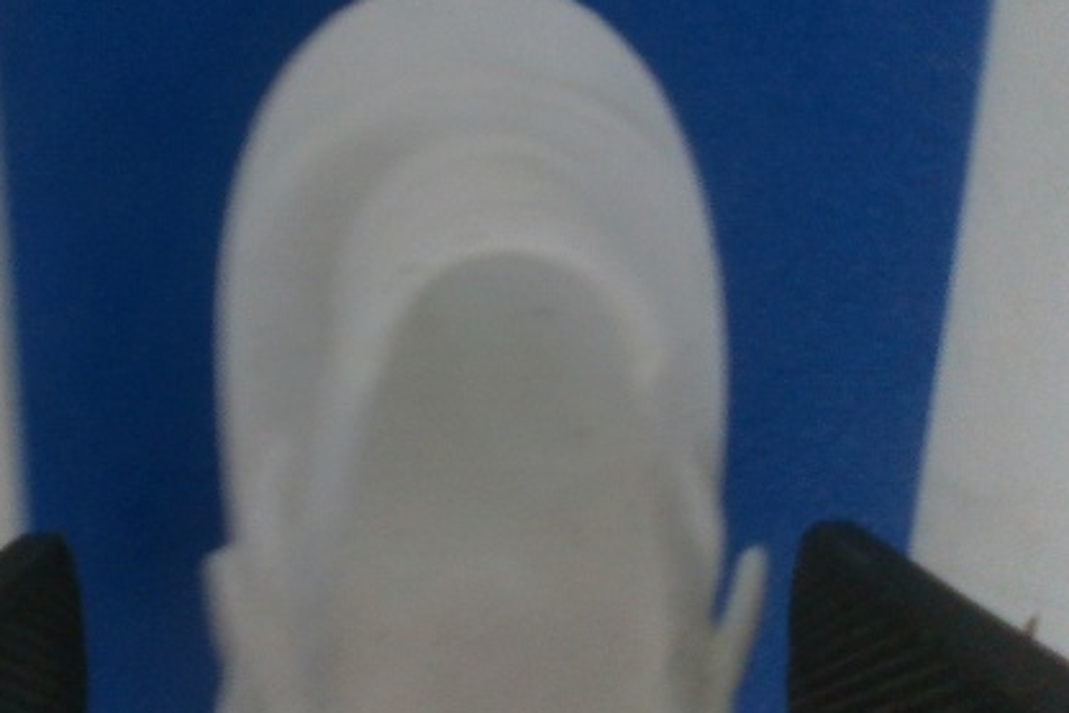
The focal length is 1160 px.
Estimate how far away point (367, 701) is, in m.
0.141
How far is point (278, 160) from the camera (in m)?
0.131
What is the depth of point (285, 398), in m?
0.137
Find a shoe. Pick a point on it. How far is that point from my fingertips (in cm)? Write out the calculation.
Where the fingertips would meet: at (443, 613), depth ≈ 11.9 cm
Shoe: at (472, 383), depth ≈ 13.3 cm
Ahead = object depth − fingertip depth = 13.3 − 11.9 = 1.4 cm
Right of the fingertips ≈ 0.4 cm
Down from the fingertips ≈ -2.3 cm
Distance = √(ahead² + right² + down²) = √(1.4² + 0.4² + (-2.3)²) = 2.7 cm
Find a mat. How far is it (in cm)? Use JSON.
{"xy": [116, 175], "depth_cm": 13.2}
